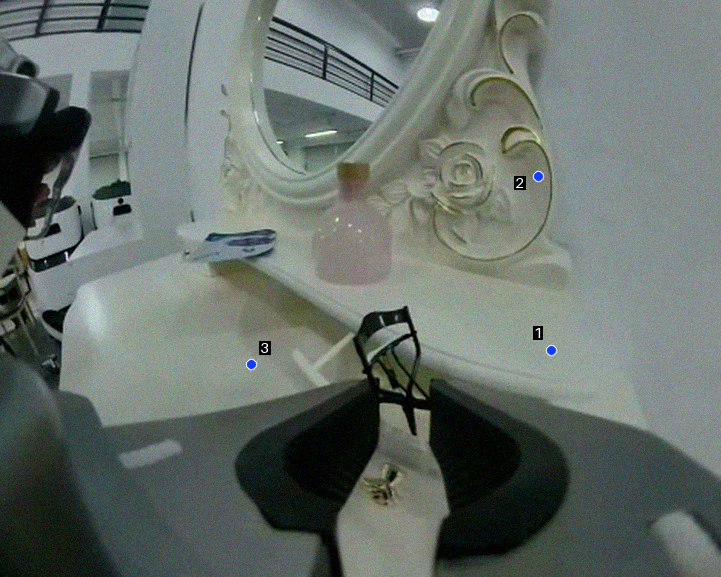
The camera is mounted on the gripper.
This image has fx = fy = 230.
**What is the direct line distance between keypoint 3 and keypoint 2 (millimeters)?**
Roughly 340 mm in a straight line.

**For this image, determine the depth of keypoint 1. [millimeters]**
The depth is 119 mm.

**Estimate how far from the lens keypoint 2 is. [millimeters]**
Looks like 147 mm.

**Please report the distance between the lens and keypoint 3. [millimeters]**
Depth: 249 mm.

